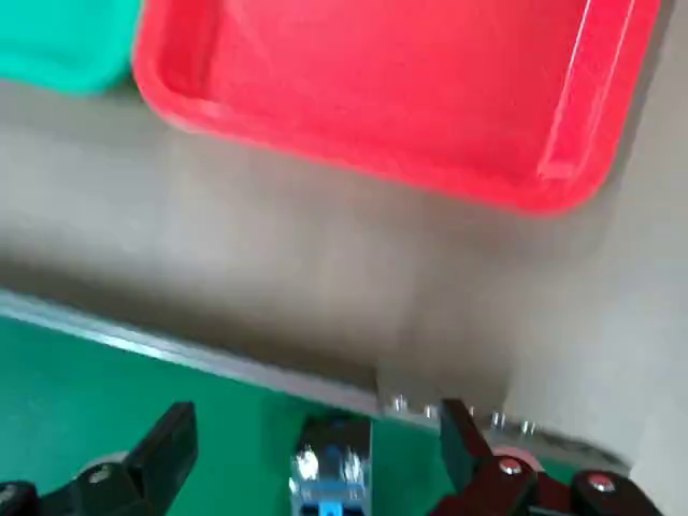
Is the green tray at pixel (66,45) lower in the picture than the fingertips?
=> No.
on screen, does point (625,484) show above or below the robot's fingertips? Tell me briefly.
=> In the shot, point (625,484) is below the robot's fingertips.
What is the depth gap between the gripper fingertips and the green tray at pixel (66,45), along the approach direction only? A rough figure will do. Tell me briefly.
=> About 0.13 m, forward only.
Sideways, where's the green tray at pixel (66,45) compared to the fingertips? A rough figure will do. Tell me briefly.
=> Maybe 0.17 m to the left.
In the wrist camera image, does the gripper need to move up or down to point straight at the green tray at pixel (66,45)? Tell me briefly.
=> Shift up, then it points at the green tray at pixel (66,45).
